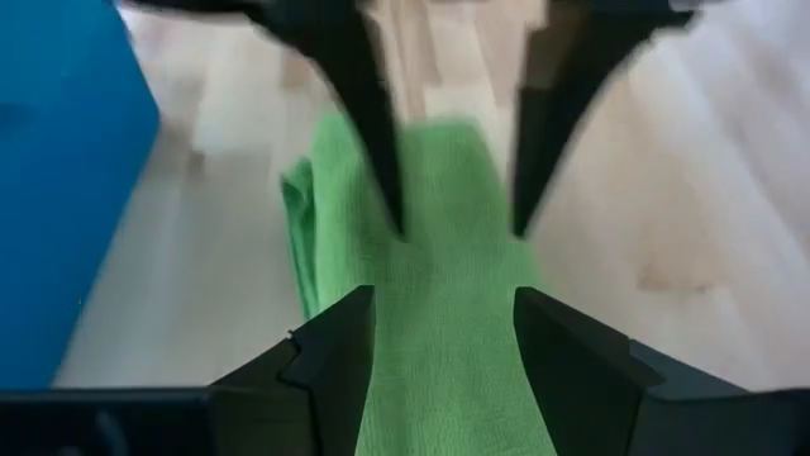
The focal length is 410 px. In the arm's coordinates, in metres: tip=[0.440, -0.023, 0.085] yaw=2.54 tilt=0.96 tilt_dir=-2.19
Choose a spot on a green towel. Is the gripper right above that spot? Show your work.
Green towel: at (451, 405)
Where the gripper would land: (432, 364)
Error right in the image ≈ 0.007 m
Error up in the image ≈ -0.013 m
Image right, in the arm's axes = (cos(yaw), sin(yaw)) = (cos(2.54), sin(2.54)) = (-0.824, 0.566)
Image up, in the arm's axes = (-sin(yaw), cos(yaw)) = (-0.566, -0.824)
Move = error right * image right + error up * image up = 0.007 * (-0.824, 0.566) + (-0.013) * (-0.566, -0.824) = (0.002, 0.015) m
Target = tip + move = (0.440, -0.023) + (0.002, 0.015) = (0.442, -0.008) m
Length of the move = sqrt(0.002^2 + 0.015^2) = 0.015 m
Lined up (within 0.02 m)? 0.015 < 0.02, so yes
